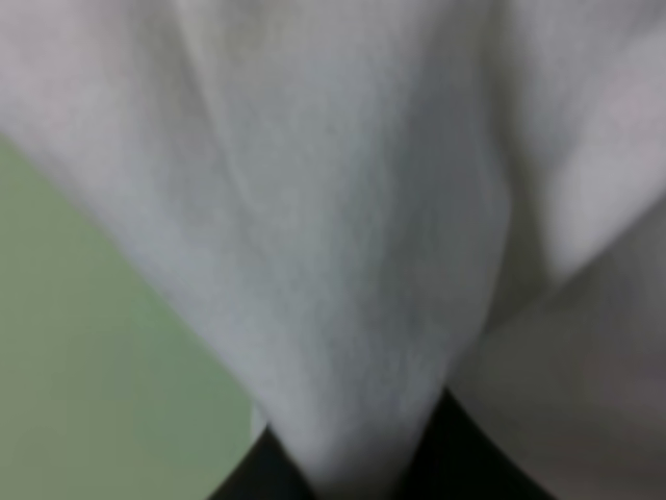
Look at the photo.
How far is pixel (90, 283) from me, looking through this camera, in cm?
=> 24.9
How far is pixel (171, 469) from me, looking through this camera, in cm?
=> 25.3
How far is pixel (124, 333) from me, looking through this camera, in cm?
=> 24.9
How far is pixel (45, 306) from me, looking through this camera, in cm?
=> 25.0
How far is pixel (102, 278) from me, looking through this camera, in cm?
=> 24.9
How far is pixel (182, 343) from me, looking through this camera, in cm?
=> 25.1
